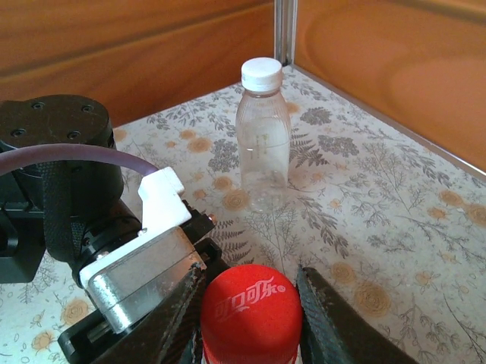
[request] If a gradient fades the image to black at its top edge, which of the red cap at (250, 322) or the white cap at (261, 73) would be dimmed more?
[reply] The white cap.
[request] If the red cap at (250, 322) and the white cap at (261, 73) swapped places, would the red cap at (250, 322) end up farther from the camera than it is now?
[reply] Yes.
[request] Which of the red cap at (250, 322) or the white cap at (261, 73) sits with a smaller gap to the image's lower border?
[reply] The red cap.
